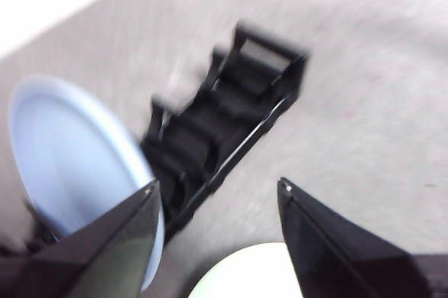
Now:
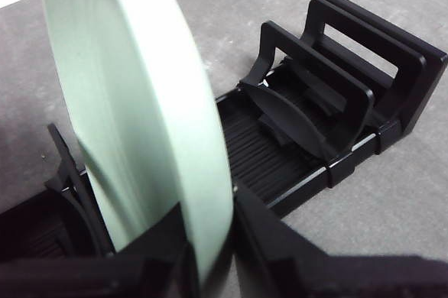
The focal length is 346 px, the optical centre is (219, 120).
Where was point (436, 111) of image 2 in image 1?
[311, 82]
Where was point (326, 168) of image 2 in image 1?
[261, 124]
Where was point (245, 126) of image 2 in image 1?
[210, 111]
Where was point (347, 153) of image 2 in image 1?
[270, 113]
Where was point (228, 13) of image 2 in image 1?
[173, 40]
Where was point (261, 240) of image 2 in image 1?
on the gripper
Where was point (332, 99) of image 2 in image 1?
[256, 86]
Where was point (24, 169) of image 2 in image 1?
hidden
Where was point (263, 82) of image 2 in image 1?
[214, 86]
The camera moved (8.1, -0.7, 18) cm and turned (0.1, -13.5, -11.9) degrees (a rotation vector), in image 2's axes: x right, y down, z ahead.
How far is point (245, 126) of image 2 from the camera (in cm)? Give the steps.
Same point in image 1: (210, 111)
Lens distortion: small
Without the rotation = (210, 111) rotated by (-0.1, 13.5, 11.9) degrees = (294, 118)
Disparity in x = 294 - 245 = 49 px
Pixels from centre = 294 - 219 = 75 px
Depth = (focal length * move right - pixels from centre * move ahead) / disparity = (346 * 8.1 - 75 * 18) / 49 = (2802.6 - 1350) / 49 = 1452.6 / 49 = 29.6 cm
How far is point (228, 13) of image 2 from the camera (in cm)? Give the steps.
Same point in image 1: (173, 40)
Lens distortion: small
Without the rotation = (173, 40) rotated by (-0.1, 13.5, 11.9) degrees = (272, 41)
Disparity in x = 272 - 228 = 44 px
Pixels from centre = 272 - 219 = 53 px
Depth = (focal length * move right - pixels from centre * move ahead) / disparity = (346 * 8.1 - 53 * 18) / 44 = (2802.6 - 954) / 44 = 1848.6 / 44 = 42.0 cm
